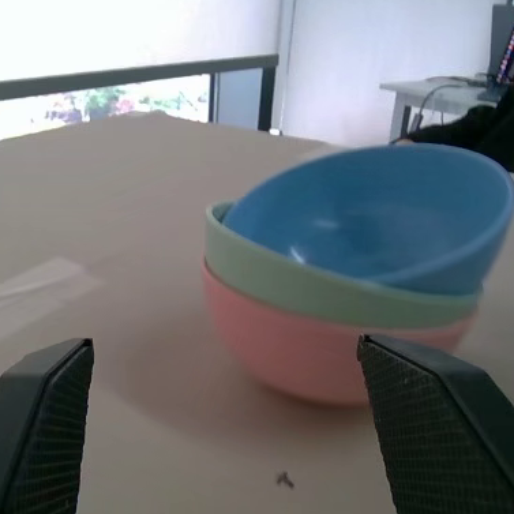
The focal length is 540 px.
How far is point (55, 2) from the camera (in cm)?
99.2
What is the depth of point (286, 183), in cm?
31.3
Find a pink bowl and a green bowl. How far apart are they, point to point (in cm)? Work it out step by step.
Pink bowl: at (258, 326), depth ≈ 24.5 cm
Green bowl: at (258, 271), depth ≈ 23.5 cm
Offset in the image plane ≈ 2.4 cm
Depth offset = 24.5 - 23.5 = 1.0 cm
Distance = √(offset in the image plane² + depth offset²) = √(2.4² + 1.0²) = 2.6 cm
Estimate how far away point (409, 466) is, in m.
0.083
